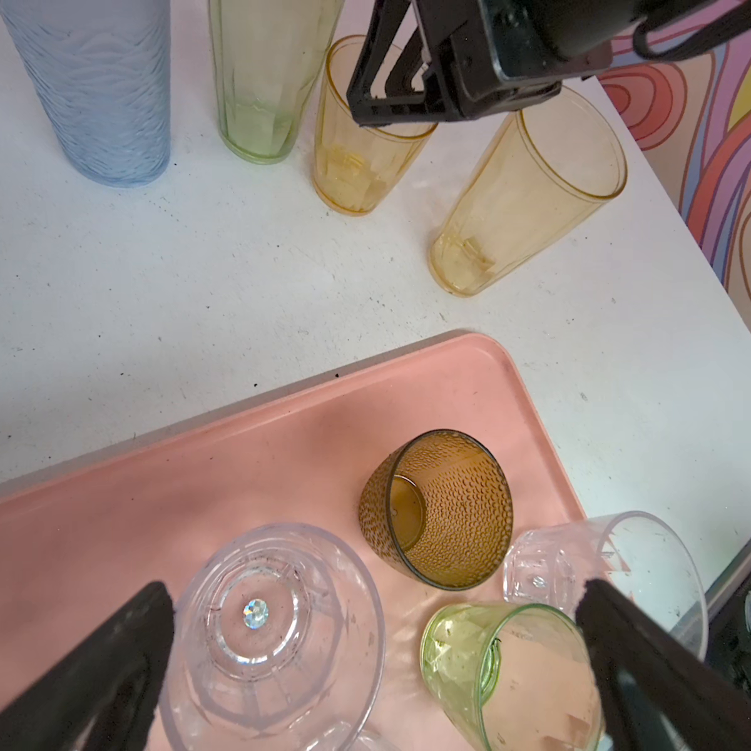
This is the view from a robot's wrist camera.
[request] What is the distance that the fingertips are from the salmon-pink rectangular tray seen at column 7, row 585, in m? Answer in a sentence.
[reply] The straight-line distance between the gripper tips and the salmon-pink rectangular tray seen at column 7, row 585 is 0.213 m.
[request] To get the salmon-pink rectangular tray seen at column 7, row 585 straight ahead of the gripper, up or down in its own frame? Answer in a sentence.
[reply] In the gripper's frame, pointing straight at the salmon-pink rectangular tray seen at column 7, row 585 requires the gripper to move down.
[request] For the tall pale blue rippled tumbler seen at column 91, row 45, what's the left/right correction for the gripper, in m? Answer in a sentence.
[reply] Measured sideways from the fingers, the position of the tall pale blue rippled tumbler seen at column 91, row 45 is 0.132 m left.
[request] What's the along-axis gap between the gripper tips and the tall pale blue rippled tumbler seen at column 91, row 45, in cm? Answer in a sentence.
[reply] In the pointing direction, the distance still to close between the jaws and the tall pale blue rippled tumbler seen at column 91, row 45 is 18.3 cm.
